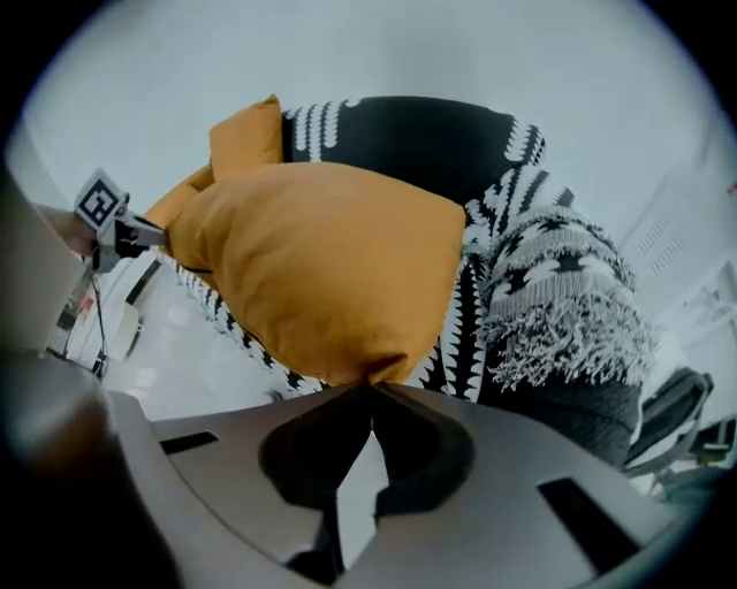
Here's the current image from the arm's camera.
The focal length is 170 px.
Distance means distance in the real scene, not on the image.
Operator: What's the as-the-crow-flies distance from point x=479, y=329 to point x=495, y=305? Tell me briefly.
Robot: Close to 38 mm.
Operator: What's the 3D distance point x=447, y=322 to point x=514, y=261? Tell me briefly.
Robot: 122 mm
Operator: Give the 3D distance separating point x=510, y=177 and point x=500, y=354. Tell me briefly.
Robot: They're about 392 mm apart.
